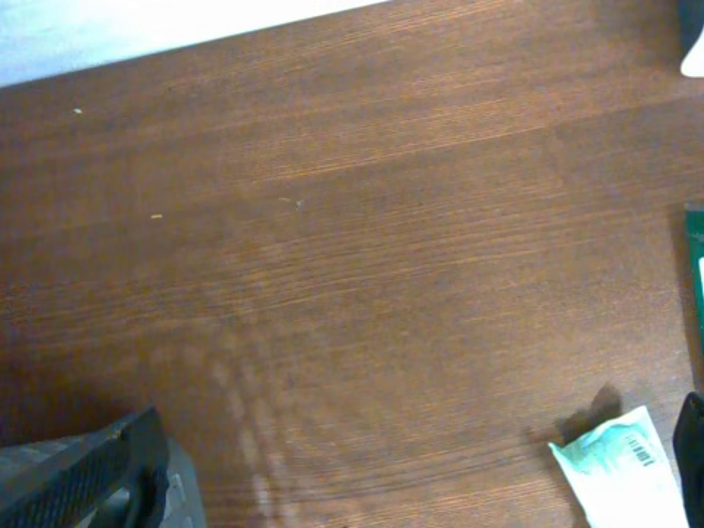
The arm brings its fingertips to the barcode by translating the gripper 16.6 cm to the right, 19.9 cm down and 18.0 cm forward.
